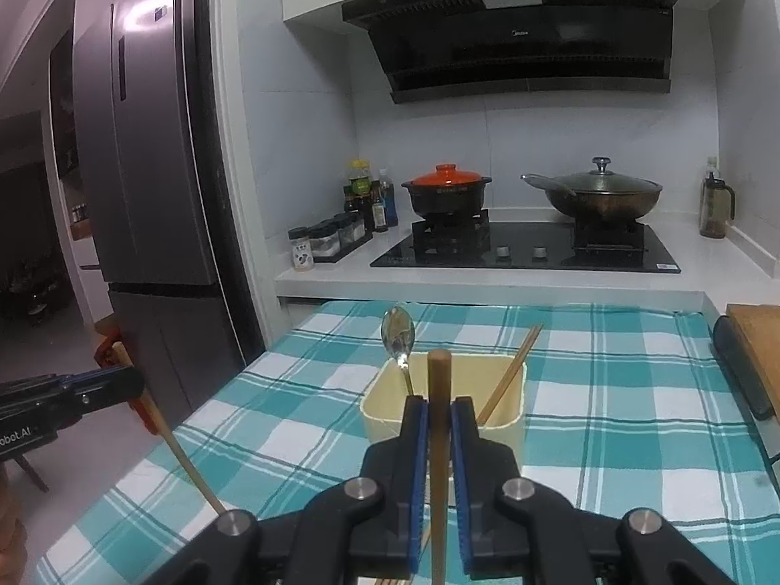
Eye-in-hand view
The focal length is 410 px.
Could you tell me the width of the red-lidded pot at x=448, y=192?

Around 0.210 m across.

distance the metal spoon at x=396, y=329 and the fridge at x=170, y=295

About 1.070 m apart.

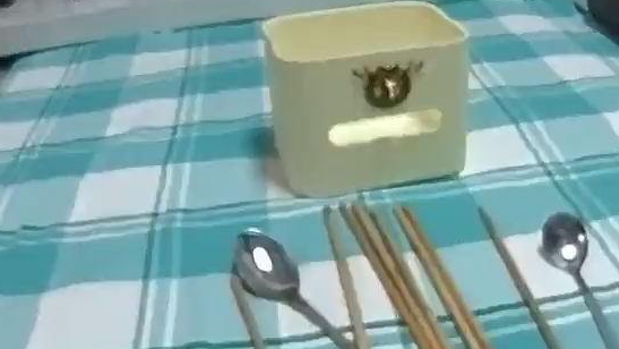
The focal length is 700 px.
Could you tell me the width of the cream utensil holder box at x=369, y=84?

Around 0.165 m across.

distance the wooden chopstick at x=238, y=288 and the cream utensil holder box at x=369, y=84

About 0.190 m apart.

